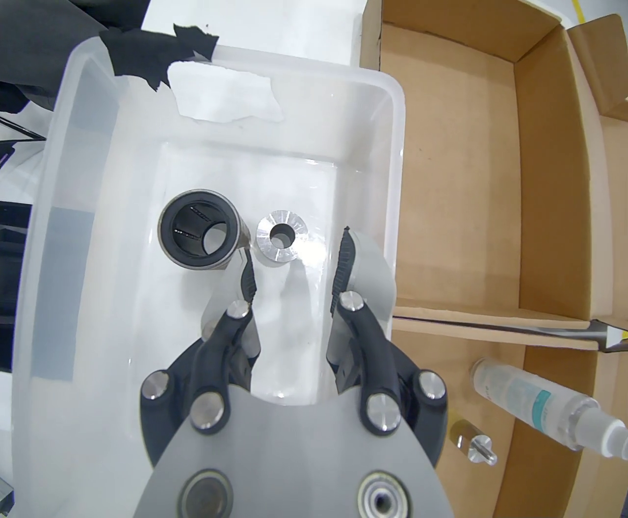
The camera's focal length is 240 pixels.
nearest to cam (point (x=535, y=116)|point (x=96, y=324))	Point (x=96, y=324)
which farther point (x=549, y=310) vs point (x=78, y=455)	Point (x=549, y=310)
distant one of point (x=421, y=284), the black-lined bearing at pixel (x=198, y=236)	Point (x=421, y=284)
